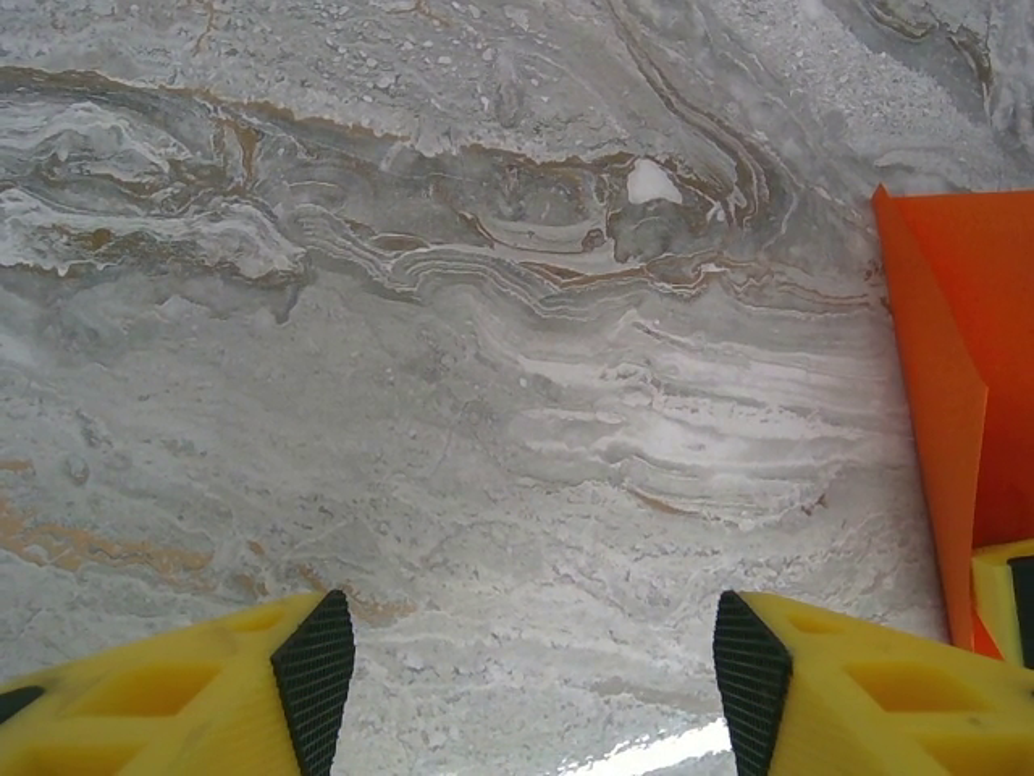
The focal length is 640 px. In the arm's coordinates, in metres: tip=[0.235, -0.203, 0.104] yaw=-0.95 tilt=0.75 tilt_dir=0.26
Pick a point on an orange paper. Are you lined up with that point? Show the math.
Orange paper: pixel (957, 249)
Where the gripper would land, going straight down: (432, 589)
Gap right in the picture ≈ 0.212 m
Gap up in the picture ≈ 0.131 m
Picture right, in the arm's axes = (cos(yaw), sin(yaw)) = (cos(-0.95), sin(-0.95)) = (0.582, -0.813)
Picture up, in the arm's axes = (-sin(yaw), cos(yaw)) = (0.813, 0.582)
Move = gap right × picture right + gap up × picture up = 0.212 × (0.582, -0.813) + 0.131 × (0.813, 0.582) = (0.230, -0.096) m
Target = tip + move = (0.235, -0.203) + (0.230, -0.096) = (0.465, -0.299) m
Distance to move = √(0.230² + (-0.096)²) = 0.249 m
Lined up (within 0.02 m)? 0.249 ≥ 0.02, so no
